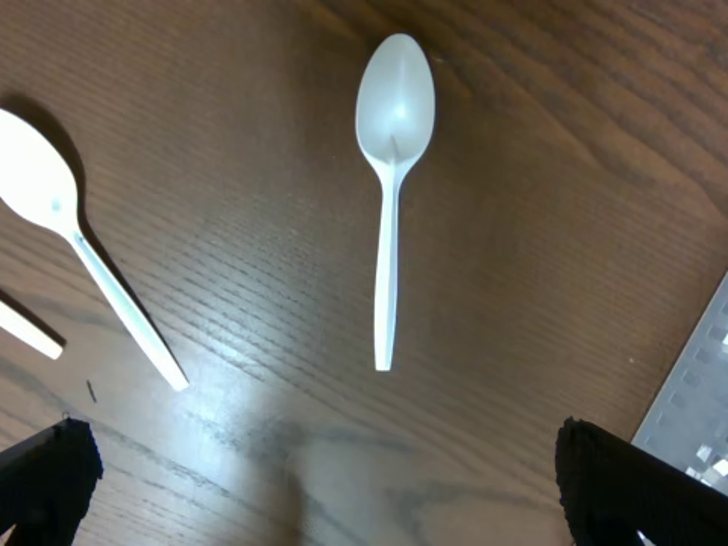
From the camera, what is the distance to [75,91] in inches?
9.04

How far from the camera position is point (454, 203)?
10.23 inches

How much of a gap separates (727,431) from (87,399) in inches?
13.19

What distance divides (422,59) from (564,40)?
74 millimetres

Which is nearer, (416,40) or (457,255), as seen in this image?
(416,40)

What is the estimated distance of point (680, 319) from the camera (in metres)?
0.29

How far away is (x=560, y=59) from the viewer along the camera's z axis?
0.25 metres

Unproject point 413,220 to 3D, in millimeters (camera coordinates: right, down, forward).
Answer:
(25, -27, 260)

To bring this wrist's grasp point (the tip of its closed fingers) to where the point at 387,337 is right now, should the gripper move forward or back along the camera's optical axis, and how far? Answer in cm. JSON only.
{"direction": "forward", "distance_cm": 17.5}

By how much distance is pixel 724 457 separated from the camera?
0.26 metres

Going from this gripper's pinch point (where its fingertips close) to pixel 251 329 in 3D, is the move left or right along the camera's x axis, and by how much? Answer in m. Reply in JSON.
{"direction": "left", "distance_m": 0.052}

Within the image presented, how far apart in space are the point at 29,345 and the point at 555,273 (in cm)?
28.8

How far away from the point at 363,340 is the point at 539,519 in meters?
0.16

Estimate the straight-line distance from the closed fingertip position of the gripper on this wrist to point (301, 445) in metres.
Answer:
0.20

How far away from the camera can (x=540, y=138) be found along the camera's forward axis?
10.13 inches

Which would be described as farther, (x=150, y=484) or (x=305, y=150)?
(x=150, y=484)

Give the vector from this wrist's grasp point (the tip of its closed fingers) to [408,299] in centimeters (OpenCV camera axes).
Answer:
(3.3, -2.0, 17.3)

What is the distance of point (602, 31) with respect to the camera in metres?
0.25

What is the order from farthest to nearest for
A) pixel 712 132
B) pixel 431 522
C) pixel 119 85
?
pixel 431 522, pixel 712 132, pixel 119 85

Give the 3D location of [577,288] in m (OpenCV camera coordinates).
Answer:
(0.114, 0.009, 0.276)

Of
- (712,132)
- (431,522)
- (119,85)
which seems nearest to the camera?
(119,85)

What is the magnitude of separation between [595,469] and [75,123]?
258mm

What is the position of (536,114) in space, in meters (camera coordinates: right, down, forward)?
(0.085, -0.079, 0.254)

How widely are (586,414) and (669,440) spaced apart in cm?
4.4

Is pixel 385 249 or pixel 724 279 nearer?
pixel 385 249

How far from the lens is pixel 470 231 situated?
264 millimetres

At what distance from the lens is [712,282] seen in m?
0.28
